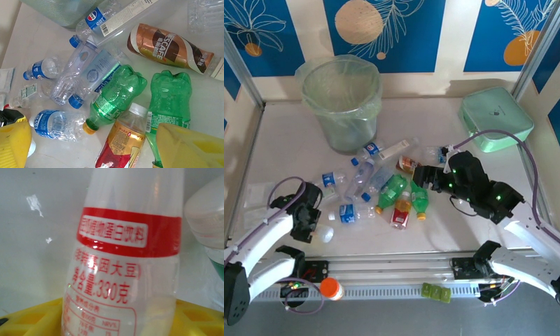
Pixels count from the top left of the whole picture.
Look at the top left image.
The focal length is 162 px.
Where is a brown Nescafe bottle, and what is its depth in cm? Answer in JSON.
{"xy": [166, 49], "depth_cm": 26.3}
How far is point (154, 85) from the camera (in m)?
0.27
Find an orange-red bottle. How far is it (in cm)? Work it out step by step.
Position in the image: (123, 143)
Edges: (109, 134), (140, 148)
Size in the image = sqrt((140 - 109)**2 + (148 - 134)**2) = 34 px
Real size ~ 5.5 cm
Depth = focal length * real size / size in the image = 162 * 5.5 / 34 = 26.2 cm
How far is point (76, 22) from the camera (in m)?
0.43
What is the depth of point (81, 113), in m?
0.38
